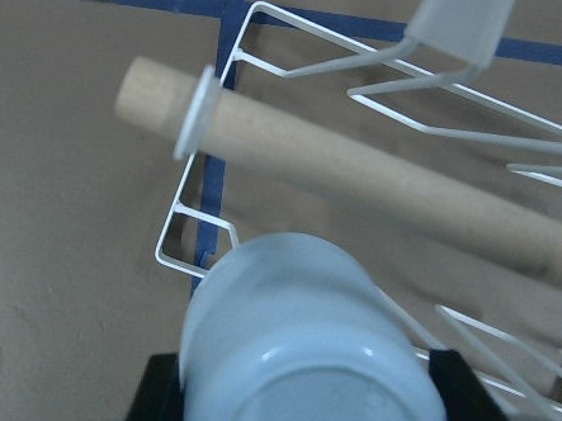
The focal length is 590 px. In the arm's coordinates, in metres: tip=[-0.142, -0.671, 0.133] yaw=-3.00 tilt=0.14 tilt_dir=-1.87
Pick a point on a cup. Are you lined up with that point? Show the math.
Cup: at (301, 350)
Spot straight below the gripper: (303, 384)
Offset right in the image ≈ -0.004 m
Offset up in the image ≈ 0.017 m
Image right, in the arm's axes = (cos(yaw), sin(yaw)) = (cos(-3.00), sin(-3.00)) = (-0.990, -0.141)
Image up, in the arm's axes = (-sin(yaw), cos(yaw)) = (0.141, -0.990)
Move = offset right × image right + offset up × image up = -0.004 × (-0.990, -0.141) + 0.017 × (0.141, -0.990) = (0.006, -0.016) m
Target = tip + move = (-0.142, -0.671) + (0.006, -0.016) = (-0.136, -0.687) m
Distance to move = √(0.006² + (-0.016)²) = 0.017 m
Lined up (within 0.02 m)? 0.017 < 0.02, so yes
